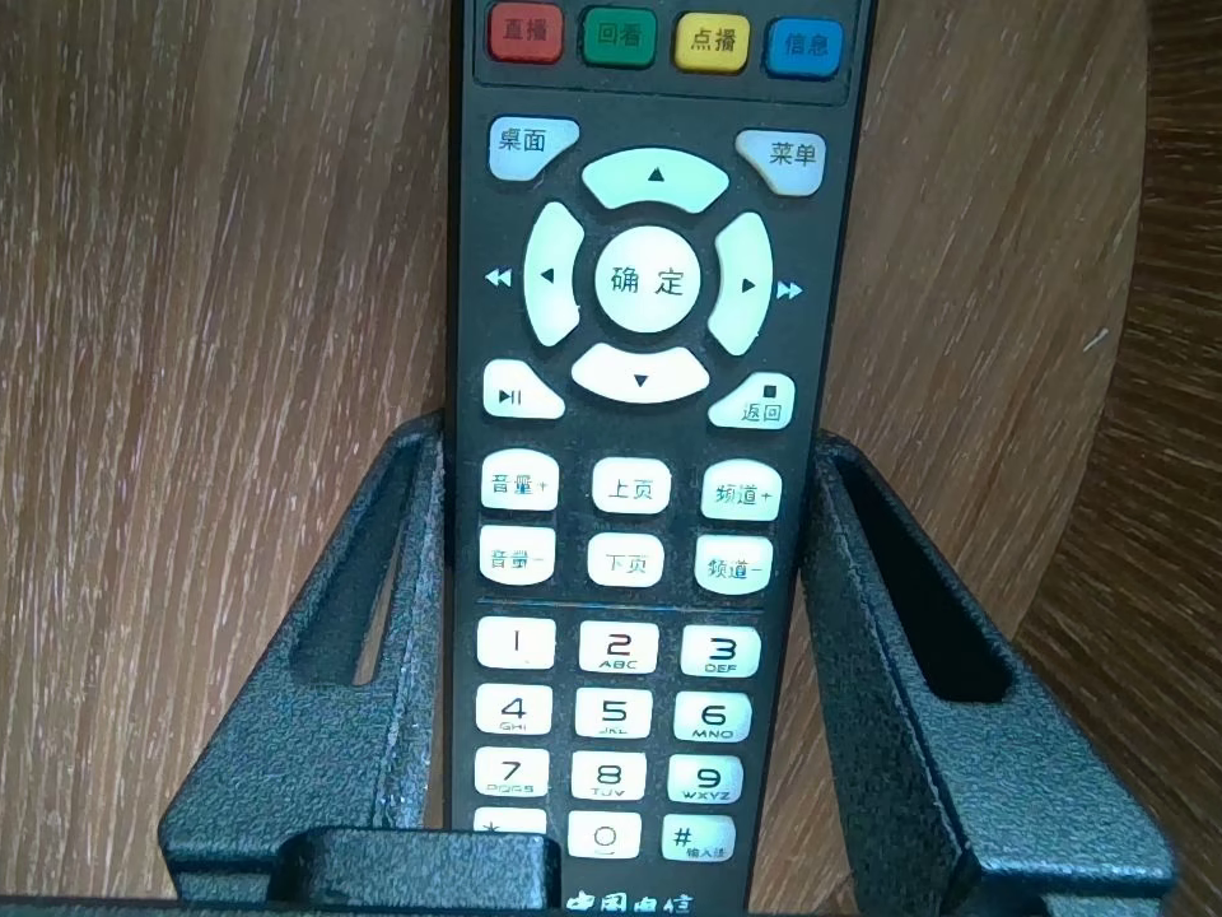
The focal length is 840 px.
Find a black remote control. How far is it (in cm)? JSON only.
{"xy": [649, 282], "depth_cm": 10.5}
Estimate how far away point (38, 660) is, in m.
0.142
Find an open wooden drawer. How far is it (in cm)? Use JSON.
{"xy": [57, 381], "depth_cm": 12.9}
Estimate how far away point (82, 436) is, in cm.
13.2
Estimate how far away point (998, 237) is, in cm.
13.9
